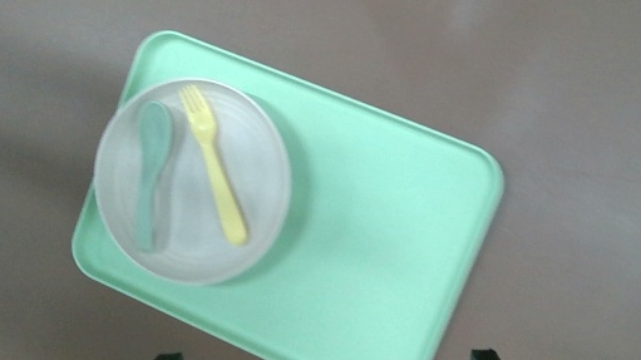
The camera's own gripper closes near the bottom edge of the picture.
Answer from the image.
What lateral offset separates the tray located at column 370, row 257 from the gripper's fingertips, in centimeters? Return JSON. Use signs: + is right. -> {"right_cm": 2.3}
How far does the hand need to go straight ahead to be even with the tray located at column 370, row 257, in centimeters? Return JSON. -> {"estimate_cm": 29.8}
